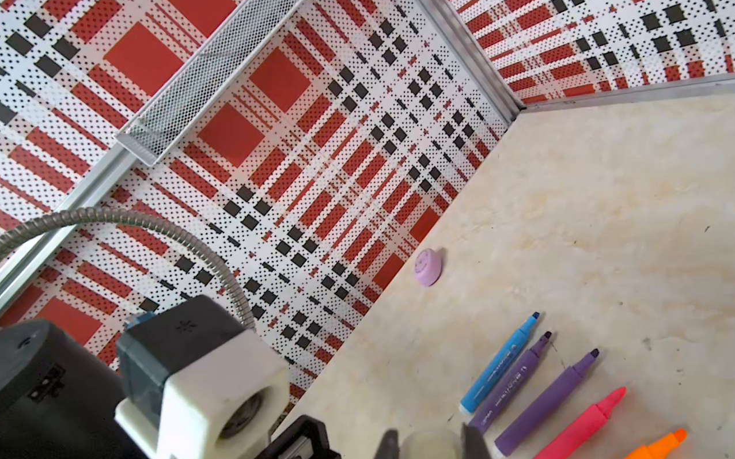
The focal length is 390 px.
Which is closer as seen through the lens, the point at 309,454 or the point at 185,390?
the point at 185,390

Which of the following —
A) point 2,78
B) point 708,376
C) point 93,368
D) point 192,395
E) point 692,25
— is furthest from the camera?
point 2,78

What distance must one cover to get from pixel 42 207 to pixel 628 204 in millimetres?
755

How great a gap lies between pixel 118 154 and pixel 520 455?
0.62 m

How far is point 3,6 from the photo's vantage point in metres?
0.57

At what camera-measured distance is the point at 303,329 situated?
743 millimetres

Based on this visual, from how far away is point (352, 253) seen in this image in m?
0.75

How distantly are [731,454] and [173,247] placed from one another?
0.70 m

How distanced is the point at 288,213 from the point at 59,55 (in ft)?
1.14

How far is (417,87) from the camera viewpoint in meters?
0.73

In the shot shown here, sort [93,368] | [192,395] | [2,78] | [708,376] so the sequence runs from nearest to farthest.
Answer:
[192,395] → [93,368] → [708,376] → [2,78]

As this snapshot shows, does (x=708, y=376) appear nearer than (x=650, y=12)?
Yes

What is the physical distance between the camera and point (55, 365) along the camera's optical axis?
7.18 inches

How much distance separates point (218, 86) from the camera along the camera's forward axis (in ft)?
1.97

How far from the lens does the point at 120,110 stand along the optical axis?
0.62 metres

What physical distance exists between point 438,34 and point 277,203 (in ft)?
1.36

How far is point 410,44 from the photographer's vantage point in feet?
2.33

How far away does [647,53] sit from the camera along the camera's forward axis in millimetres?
472

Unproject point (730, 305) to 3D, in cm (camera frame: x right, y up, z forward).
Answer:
(27.3, -5.4, 24.9)

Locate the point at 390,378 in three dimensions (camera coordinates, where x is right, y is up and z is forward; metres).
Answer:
(0.036, -0.189, 0.525)

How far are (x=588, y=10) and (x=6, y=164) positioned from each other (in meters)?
0.80

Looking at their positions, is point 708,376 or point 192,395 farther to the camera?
point 708,376

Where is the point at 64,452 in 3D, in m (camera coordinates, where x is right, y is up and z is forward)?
(-0.122, -0.086, 0.182)
